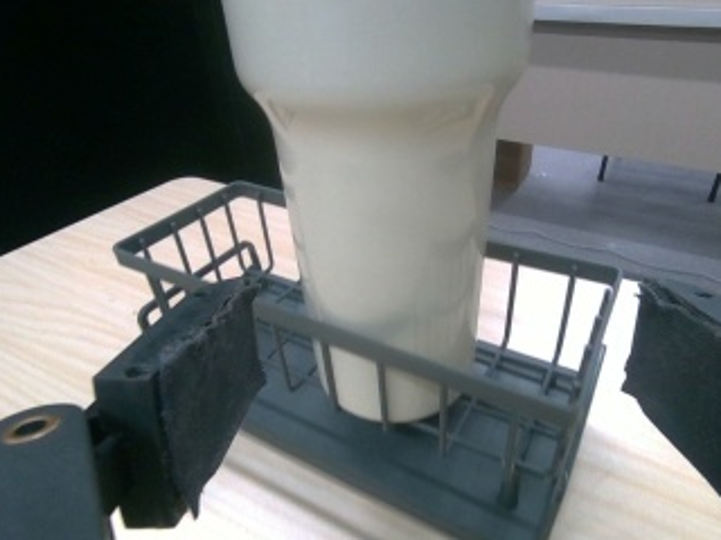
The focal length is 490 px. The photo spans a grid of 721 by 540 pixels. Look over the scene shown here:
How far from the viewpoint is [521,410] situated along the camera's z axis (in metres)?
0.159

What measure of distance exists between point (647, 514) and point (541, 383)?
0.076 meters

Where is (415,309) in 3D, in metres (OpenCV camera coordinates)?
(0.021, 0.015, 0.181)

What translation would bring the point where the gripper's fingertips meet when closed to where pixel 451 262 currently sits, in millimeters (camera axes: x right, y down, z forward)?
(16, -9, 64)

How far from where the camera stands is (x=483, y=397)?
0.166m

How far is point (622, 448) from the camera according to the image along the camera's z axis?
25.2cm

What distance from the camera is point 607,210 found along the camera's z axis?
1.803 m

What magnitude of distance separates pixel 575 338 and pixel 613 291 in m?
0.138

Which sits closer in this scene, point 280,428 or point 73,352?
point 280,428

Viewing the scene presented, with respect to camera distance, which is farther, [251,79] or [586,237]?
[586,237]

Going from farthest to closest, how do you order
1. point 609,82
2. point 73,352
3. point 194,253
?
point 609,82
point 194,253
point 73,352

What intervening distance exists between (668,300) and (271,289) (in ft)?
0.884

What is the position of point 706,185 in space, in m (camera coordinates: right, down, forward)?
(1.445, -0.353, 1.926)

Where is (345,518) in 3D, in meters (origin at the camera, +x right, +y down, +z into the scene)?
(-0.006, 0.119, 0.235)

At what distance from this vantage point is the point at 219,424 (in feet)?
0.278

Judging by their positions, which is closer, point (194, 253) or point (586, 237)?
point (194, 253)

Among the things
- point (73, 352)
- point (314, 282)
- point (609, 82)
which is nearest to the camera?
point (314, 282)

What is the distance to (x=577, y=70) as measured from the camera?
52.96 inches

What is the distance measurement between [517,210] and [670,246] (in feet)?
1.781

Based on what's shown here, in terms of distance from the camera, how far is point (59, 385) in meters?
0.326

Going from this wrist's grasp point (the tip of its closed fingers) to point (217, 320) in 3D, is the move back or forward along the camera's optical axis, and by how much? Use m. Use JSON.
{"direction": "back", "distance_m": 0.028}

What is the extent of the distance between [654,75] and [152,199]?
4.278ft

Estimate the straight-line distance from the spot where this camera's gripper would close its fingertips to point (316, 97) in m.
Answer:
0.066

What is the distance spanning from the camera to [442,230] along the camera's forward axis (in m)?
0.166

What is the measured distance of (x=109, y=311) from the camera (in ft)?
1.278

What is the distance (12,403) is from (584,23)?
1.469 m

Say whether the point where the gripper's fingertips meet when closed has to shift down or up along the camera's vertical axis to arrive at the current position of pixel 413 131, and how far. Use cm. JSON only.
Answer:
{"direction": "up", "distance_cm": 4.7}
